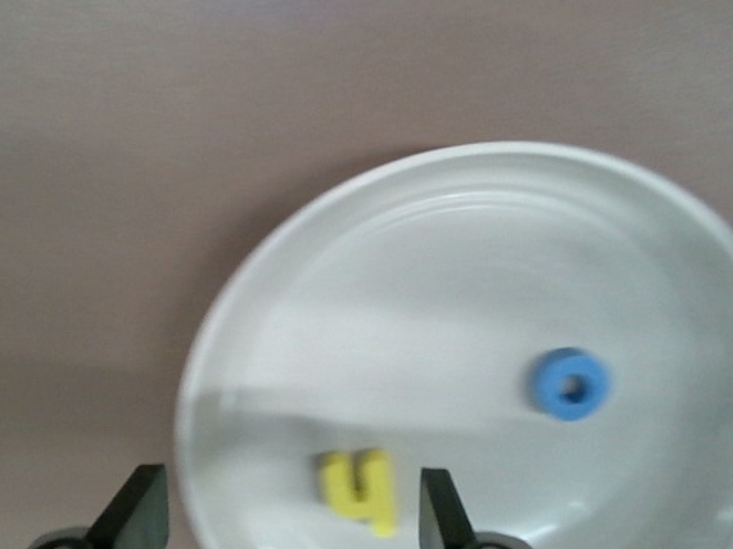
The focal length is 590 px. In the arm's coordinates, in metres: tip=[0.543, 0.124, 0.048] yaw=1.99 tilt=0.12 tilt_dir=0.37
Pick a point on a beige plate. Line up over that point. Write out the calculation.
Beige plate: pixel (485, 292)
Spot straight below the gripper: (304, 416)
Gap right in the picture ≈ 0.062 m
Gap up in the picture ≈ 0.044 m
Picture right, in the arm's axes = (cos(yaw), sin(yaw)) = (cos(1.99), sin(1.99)) = (-0.407, 0.913)
Picture up, in the arm's axes = (-sin(yaw), cos(yaw)) = (-0.913, -0.407)
Move = gap right × picture right + gap up × picture up = 0.062 × (-0.407, 0.913) + 0.044 × (-0.913, -0.407) = (-0.065, 0.039) m
New position = tip + move = (0.543, 0.124) + (-0.065, 0.039) = (0.478, 0.163) m
Length of the move = √((-0.065)² + 0.039²) = 0.076 m
Lined up already (within 0.02 m)? 0.076 ≥ 0.02, so no
